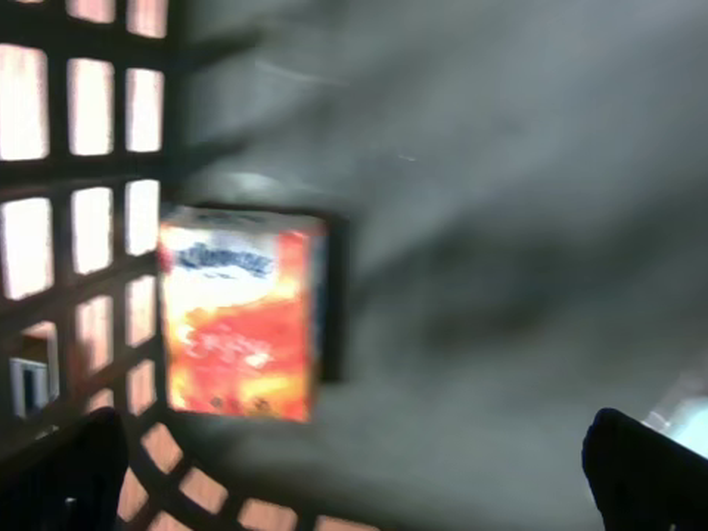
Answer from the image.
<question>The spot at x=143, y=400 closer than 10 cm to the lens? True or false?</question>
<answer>False.</answer>
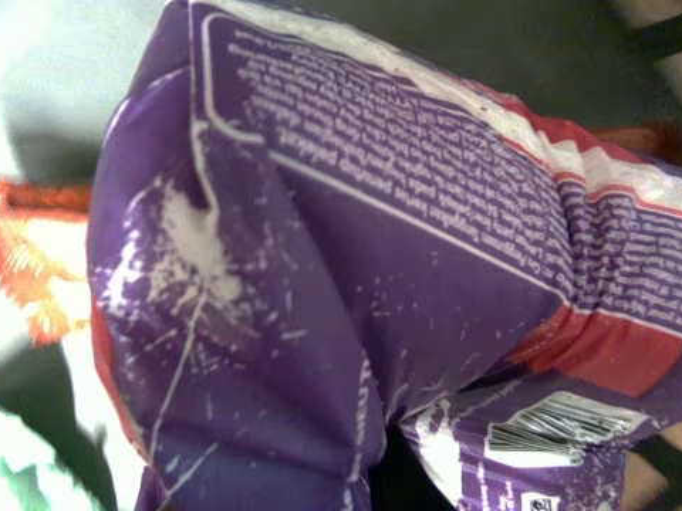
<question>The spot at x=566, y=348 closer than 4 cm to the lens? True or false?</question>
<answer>False.</answer>
